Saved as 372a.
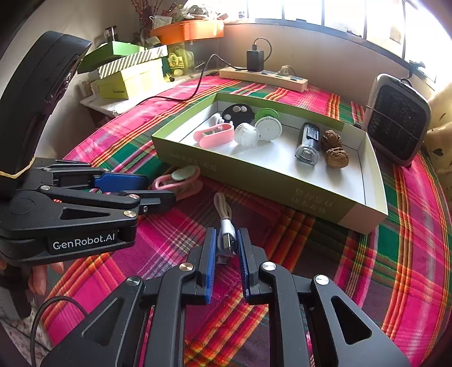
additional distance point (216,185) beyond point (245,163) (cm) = 3.6
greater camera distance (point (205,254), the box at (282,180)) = box at (282,180)
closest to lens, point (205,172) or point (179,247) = point (179,247)
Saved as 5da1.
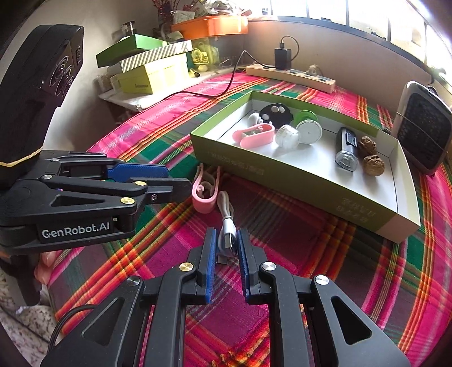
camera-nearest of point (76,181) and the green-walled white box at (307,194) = point (76,181)
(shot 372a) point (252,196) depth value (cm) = 15.9
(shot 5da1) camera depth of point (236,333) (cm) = 8.7
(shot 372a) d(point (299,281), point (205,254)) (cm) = 5.1
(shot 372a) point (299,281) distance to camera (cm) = 6.8
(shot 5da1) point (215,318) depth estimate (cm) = 9.5
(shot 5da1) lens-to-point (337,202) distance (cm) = 11.9
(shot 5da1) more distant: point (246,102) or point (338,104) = point (338,104)
